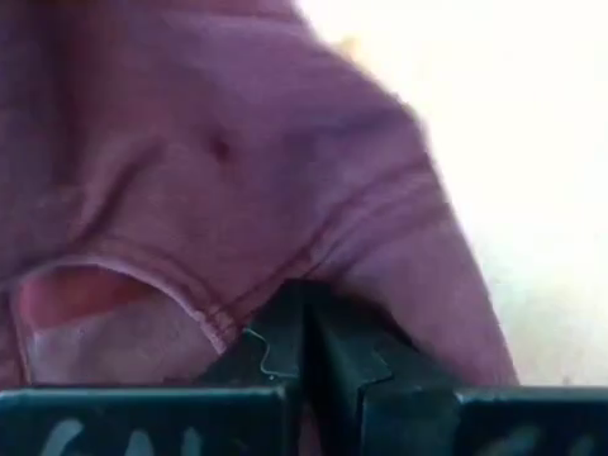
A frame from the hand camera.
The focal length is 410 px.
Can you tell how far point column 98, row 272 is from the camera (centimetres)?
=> About 11.4 centimeters.
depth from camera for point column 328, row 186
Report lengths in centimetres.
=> Roughly 10.6 centimeters.
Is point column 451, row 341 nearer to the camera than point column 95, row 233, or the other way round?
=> Point column 451, row 341 is closest.
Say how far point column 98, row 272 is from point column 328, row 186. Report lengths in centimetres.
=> Just about 7.0 centimeters.
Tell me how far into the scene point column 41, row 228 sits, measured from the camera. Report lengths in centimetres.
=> Close to 11.6 centimeters.
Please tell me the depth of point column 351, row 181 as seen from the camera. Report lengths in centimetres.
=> Point column 351, row 181 sits about 10.4 centimeters away.
